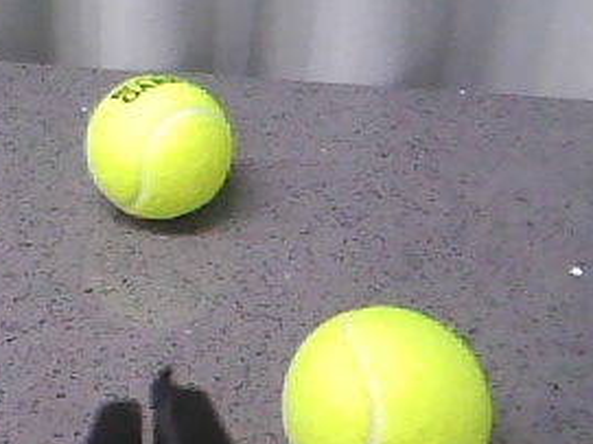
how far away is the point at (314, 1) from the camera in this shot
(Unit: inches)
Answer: 25.1 inches.
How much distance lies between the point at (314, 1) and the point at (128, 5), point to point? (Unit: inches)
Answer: 4.3 inches.
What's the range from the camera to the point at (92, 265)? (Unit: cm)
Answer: 46.7 centimetres.
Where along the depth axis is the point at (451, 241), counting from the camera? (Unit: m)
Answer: 0.513 metres.
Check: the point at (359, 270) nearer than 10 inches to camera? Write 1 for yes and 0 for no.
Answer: 0
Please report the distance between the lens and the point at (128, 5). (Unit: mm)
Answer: 618 millimetres.
